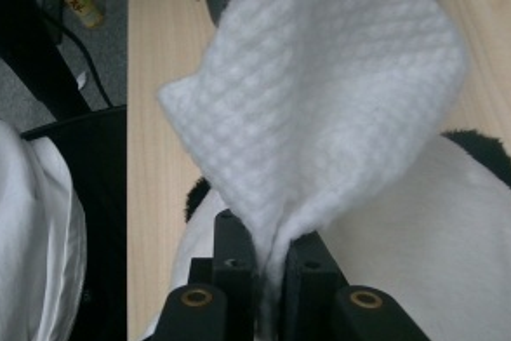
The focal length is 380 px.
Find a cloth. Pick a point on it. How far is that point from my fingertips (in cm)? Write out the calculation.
Where the fingertips would meet: at (250, 230), depth ≈ 11.2 cm
Cloth: at (308, 108), depth ≈ 8.5 cm
Ahead = object depth − fingertip depth = 8.5 − 11.2 = -2.7 cm
Right of the fingertips ≈ 1.1 cm
Down from the fingertips ≈ -2.9 cm
Straight-line distance = √(ahead² + right² + down²) = √((-2.7)² + 1.1² + (-2.9)²) = 4.1 cm
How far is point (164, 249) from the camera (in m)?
0.233
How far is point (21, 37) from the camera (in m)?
0.402
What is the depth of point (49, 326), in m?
0.294
